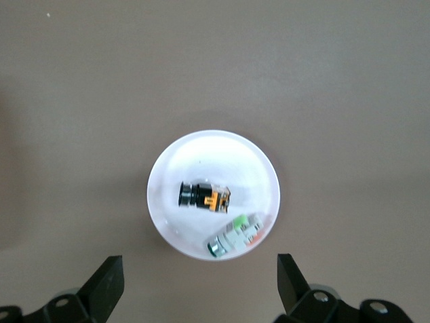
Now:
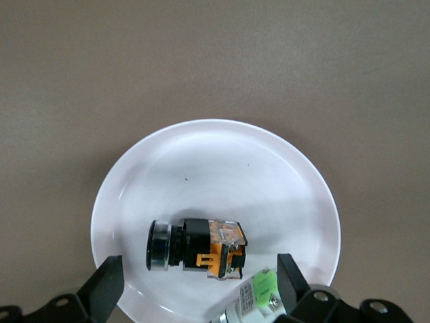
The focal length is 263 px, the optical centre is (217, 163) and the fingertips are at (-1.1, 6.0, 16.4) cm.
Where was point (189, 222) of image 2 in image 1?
[201, 184]
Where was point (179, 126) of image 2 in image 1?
[197, 133]
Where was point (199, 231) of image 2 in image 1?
[206, 187]
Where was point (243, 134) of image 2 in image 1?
[231, 139]
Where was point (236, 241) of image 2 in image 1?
[225, 192]
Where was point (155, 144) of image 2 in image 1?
[184, 142]
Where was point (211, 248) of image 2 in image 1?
[212, 195]
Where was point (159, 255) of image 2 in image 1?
[185, 198]
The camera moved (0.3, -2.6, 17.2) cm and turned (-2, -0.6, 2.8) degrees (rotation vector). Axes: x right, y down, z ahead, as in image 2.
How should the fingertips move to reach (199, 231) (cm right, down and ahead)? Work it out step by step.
Match in image 1: (206, 187)
Lens distortion: small
Without the rotation = (206, 187) rotated by (2, 0.6, -2.8) degrees = (210, 178)
Disparity in y = 178 − 231 = -53 px
Pixels from centre = 178 − 163 = 15 px
Depth = (focal length × move down − pixels from centre × move ahead) / disparity = (263 × (-2.6) − 15 × 17.2) / (-53) = (-683.8 − 258) / (-53) = -941.8 / (-53) = 17.8 cm
Right of the camera = (x − centre x) × depth / focal length = (199 − 217) × 17.8 / 263 = -1.2 cm
Down from the camera = (y − centre y) × depth / focal length = (231 − 163) × 17.8 / 263 = 4.6 cm
Offset = (right, down, depth) − fingertips = (-1.2, 4.6, 17.8) − (-1.1, 6.0, 16.4) = (-0.1, -1.4, 1.4) cm
Between the fingers? no
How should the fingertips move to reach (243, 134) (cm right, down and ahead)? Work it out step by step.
Match in image 1: (231, 139)
Lens distortion: small, but the parallax is too slight for a reliable depth
Depth by eye ≈ 18.5 cm
Right of the camera = (x − centre x) × depth / focal length = (243 − 217) × 18.5 / 263 = 1.8 cm
Down from the camera = (y − centre y) × depth / focal length = (134 − 163) × 18.5 / 263 = -2.0 cm
Offset = (right, down, depth) − fingertips = (1.8, -2.0, 18.5) − (-1.1, 6.0, 16.4) = (2.9, -8.0, 2.1) cm
Between the fingers? no
